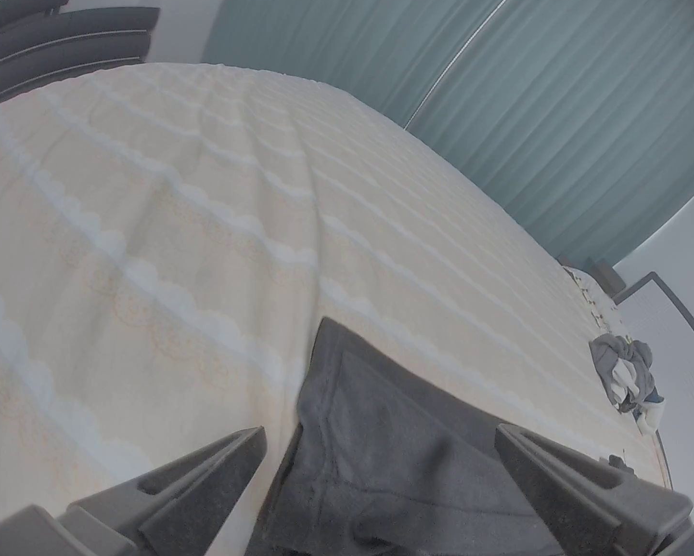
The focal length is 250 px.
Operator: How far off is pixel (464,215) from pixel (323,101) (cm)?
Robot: 50.7cm
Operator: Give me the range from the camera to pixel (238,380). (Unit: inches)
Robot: 4.3in
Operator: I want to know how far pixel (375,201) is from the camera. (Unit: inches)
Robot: 12.4in
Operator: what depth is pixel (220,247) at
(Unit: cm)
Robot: 15.7cm
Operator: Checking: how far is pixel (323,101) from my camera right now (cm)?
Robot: 64.7cm
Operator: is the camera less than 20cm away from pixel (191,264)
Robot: yes
